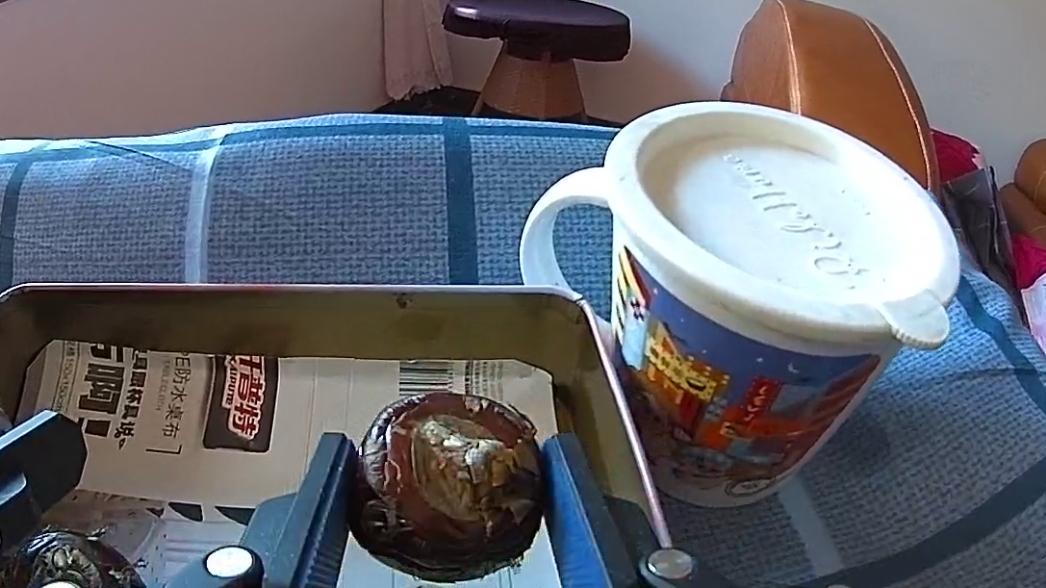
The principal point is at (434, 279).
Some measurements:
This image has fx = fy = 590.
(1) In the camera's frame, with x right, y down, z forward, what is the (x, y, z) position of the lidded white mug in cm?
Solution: (6.3, 0.2, 10.4)
